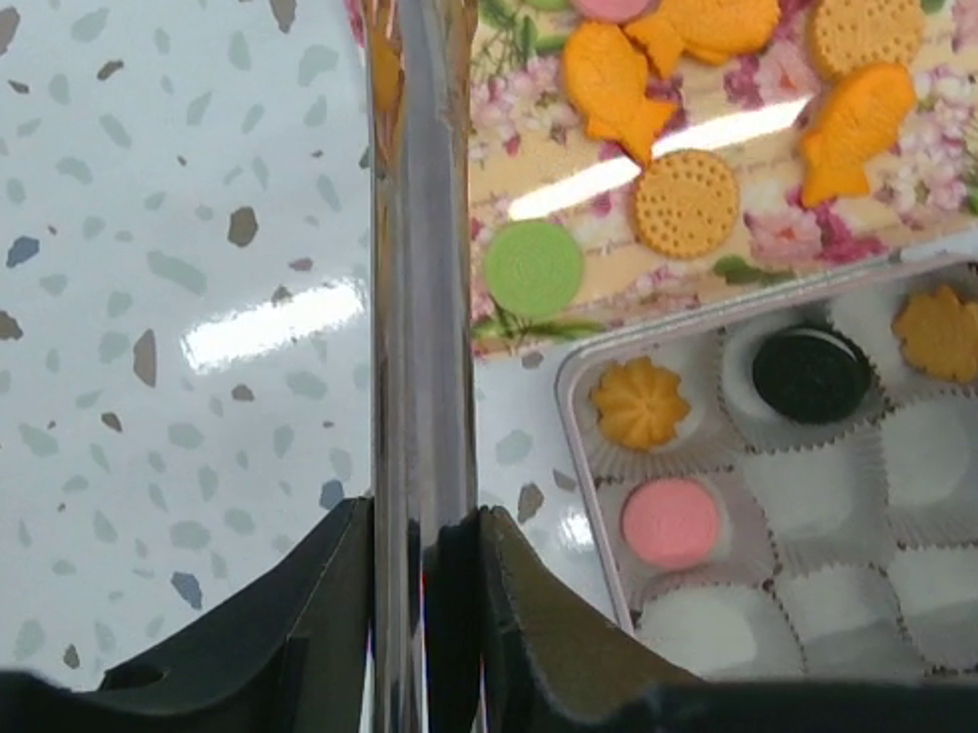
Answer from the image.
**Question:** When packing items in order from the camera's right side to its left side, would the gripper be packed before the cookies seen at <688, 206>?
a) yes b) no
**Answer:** b) no

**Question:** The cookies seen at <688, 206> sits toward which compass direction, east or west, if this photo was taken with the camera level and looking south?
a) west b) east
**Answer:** a) west

